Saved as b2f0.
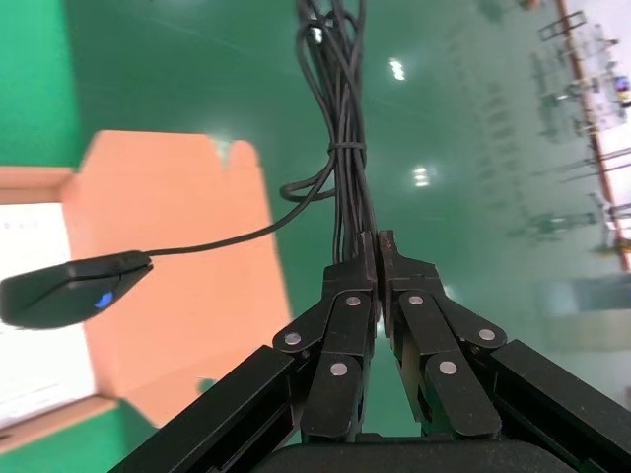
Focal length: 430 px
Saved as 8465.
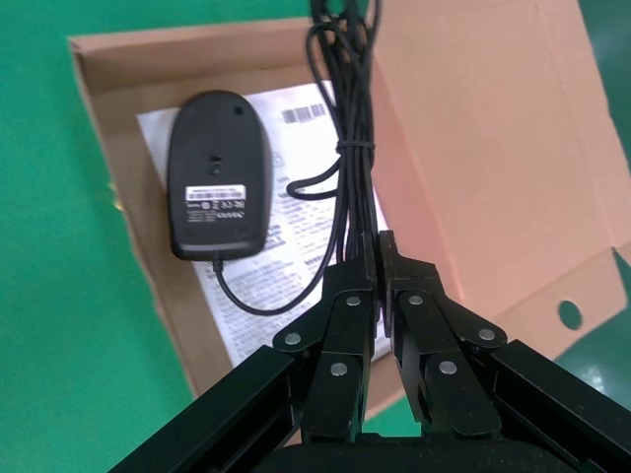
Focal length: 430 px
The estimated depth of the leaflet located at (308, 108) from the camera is 32.8 cm.
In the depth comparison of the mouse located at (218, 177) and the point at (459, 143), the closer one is the mouse located at (218, 177).
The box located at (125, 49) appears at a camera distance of 23.4 cm.
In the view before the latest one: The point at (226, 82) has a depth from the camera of 75.0 cm.
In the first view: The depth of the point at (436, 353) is 9.2 cm.
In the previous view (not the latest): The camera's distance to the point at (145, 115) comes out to 61.8 cm.
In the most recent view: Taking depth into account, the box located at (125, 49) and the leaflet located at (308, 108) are 13.3 cm apart.
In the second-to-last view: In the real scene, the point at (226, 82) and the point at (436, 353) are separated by 74.1 cm, point to point.
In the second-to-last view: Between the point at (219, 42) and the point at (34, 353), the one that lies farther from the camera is the point at (219, 42).
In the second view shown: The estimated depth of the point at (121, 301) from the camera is 25.9 cm.
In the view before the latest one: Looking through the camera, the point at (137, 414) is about 51.7 cm away.
